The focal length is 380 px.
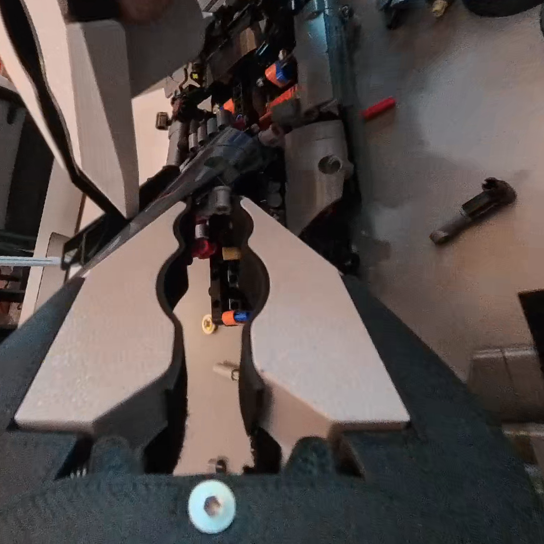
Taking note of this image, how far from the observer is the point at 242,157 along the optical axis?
0.143 metres

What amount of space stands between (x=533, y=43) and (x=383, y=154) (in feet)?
0.207

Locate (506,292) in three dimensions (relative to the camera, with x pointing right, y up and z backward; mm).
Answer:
(80, -6, -150)

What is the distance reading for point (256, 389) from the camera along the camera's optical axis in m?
0.072

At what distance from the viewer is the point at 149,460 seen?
0.241 meters

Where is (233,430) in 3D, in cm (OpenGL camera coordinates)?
(-2.6, -9.0, -22.8)

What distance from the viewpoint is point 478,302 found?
0.155 meters

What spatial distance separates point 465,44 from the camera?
166mm

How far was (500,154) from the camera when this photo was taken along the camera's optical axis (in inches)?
6.09

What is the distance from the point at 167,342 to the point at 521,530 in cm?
5.9

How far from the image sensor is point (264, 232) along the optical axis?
0.111 metres

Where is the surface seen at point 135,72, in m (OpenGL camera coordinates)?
(-0.044, 0.063, -0.110)

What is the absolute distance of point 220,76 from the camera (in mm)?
182

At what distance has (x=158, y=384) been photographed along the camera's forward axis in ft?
0.224
